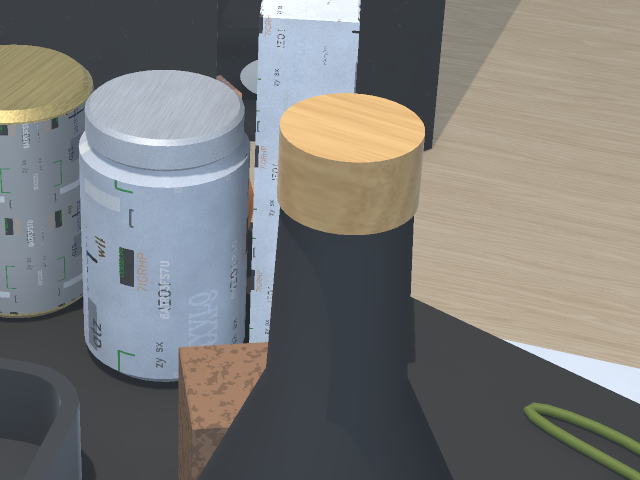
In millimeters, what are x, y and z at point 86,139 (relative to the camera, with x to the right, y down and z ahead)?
(-100, -43, 745)

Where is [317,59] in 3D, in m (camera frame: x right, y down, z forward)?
(-0.001, -0.073, 0.705)

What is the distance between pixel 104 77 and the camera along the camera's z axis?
2650mm

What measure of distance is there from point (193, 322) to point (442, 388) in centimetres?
11.8

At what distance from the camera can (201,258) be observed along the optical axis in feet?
2.44

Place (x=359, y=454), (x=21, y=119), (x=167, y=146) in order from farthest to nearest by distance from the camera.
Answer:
1. (x=21, y=119)
2. (x=167, y=146)
3. (x=359, y=454)

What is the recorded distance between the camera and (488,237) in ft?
8.28

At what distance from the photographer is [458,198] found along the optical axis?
2.61 meters

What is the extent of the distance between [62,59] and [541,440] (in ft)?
0.92

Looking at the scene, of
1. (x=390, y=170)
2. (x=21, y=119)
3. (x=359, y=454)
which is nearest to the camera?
(x=390, y=170)

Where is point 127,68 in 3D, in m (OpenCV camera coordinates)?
(-0.292, -0.261, 2.643)

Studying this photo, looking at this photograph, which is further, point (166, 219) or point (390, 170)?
point (166, 219)

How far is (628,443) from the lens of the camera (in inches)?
29.65

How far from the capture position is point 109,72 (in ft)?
8.68

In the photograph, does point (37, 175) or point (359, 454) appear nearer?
point (359, 454)

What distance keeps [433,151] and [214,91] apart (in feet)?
6.55

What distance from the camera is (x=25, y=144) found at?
0.77 meters

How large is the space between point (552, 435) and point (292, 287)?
414 millimetres

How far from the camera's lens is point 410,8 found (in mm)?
2560

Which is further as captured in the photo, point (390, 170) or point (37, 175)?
point (37, 175)

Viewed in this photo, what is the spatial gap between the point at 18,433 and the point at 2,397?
0.02 meters

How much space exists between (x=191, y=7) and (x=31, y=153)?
6.074 ft

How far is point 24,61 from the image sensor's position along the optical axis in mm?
801
